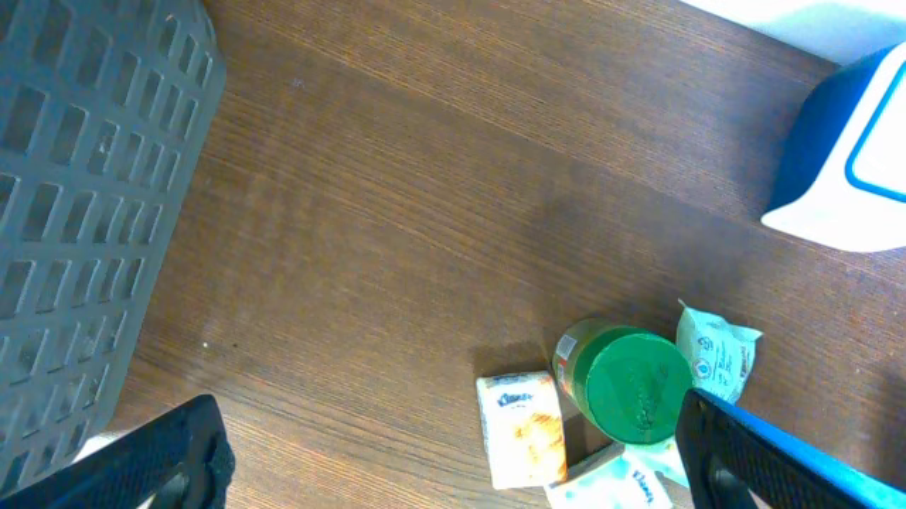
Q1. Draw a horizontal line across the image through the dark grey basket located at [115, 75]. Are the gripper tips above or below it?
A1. Below.

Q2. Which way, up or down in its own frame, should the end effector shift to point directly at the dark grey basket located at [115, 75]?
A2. Up.

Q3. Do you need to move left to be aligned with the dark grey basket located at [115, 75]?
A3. Yep.

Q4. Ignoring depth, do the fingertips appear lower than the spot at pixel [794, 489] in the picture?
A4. Nope.

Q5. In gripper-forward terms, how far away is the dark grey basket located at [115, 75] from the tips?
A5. 7 inches.

